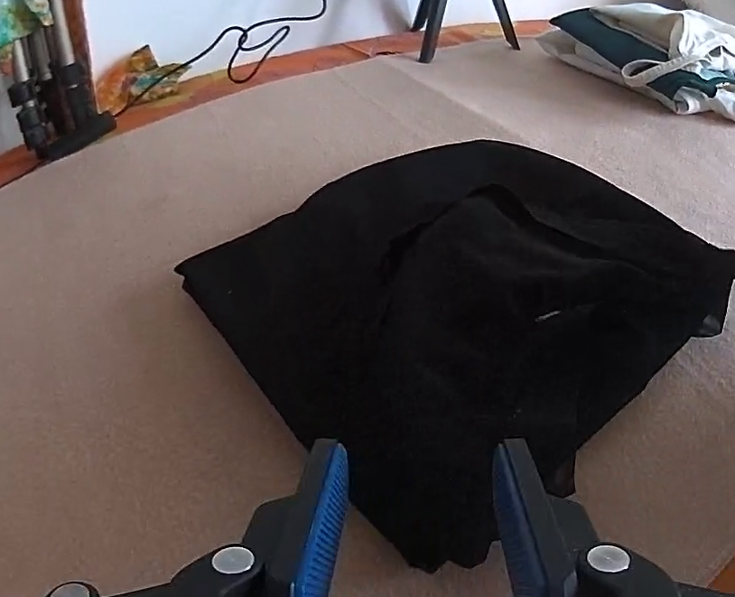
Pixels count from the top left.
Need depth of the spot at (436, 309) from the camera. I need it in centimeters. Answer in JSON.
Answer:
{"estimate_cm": 26.3}
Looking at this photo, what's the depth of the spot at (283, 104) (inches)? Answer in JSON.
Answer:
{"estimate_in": 18.6}
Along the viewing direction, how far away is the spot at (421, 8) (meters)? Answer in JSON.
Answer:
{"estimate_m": 0.616}
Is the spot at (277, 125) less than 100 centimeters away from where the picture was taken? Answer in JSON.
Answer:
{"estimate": true}
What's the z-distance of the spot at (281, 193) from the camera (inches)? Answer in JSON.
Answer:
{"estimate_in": 14.3}
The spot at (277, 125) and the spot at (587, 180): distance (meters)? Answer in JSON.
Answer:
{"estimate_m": 0.250}
